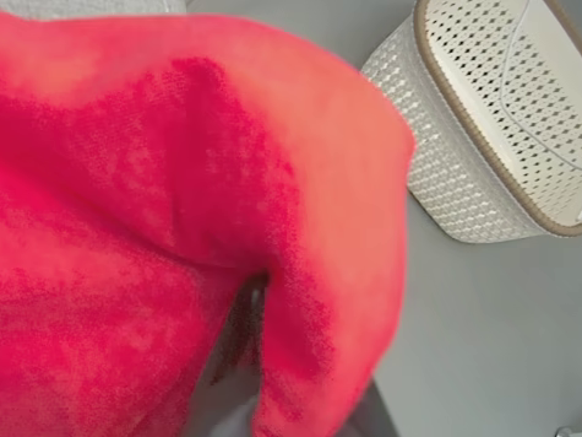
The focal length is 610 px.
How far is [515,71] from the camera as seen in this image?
857mm

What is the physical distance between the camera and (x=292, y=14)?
887 mm

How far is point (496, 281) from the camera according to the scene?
911 mm

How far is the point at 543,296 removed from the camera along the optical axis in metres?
0.96

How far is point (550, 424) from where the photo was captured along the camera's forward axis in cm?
91.1

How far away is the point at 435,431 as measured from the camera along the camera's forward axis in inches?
30.21
